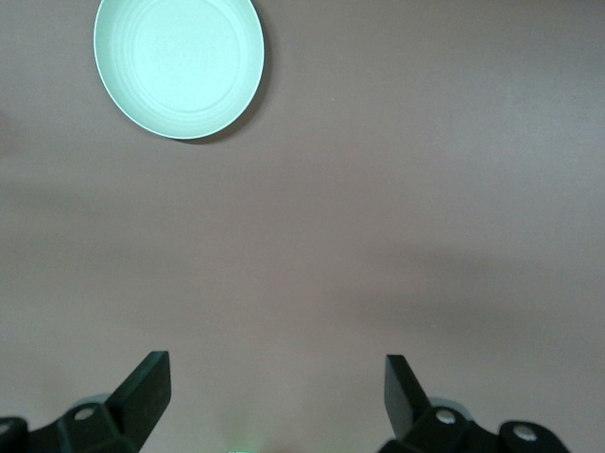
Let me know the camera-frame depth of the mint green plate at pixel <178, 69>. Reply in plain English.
The camera is 50.5 centimeters from the mint green plate at pixel <178, 69>.
